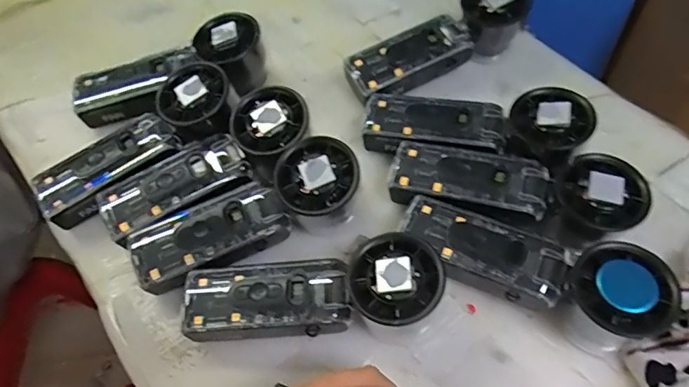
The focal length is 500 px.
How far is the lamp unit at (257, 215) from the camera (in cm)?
35.3
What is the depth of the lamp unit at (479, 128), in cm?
38.4
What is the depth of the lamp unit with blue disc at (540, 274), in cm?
32.7
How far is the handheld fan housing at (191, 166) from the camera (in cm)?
37.8
